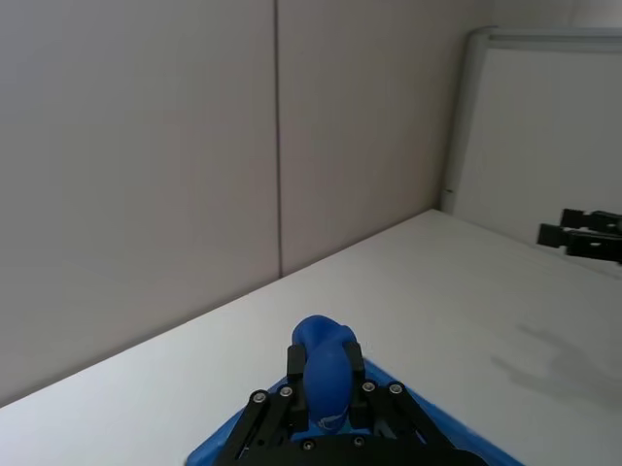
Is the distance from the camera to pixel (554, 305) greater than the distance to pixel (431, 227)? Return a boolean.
False
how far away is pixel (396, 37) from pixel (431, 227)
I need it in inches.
14.5
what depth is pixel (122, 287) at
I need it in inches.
17.5
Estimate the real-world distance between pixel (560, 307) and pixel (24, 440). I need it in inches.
26.5
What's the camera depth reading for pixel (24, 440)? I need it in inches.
13.7
